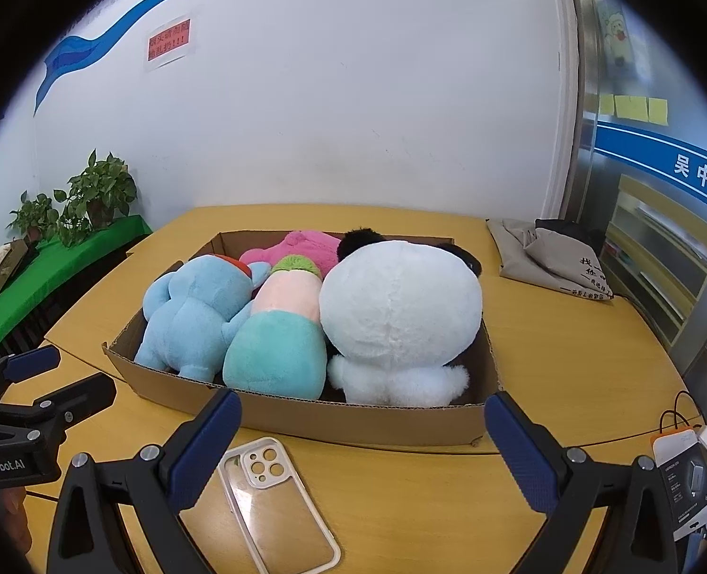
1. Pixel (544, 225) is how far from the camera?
roughly 71.5 cm
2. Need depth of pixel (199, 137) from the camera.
roughly 86.5 cm
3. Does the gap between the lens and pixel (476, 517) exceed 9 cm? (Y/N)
Y
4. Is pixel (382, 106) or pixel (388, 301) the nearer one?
pixel (388, 301)
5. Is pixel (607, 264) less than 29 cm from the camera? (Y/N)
N
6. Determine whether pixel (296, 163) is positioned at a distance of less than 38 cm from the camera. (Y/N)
N
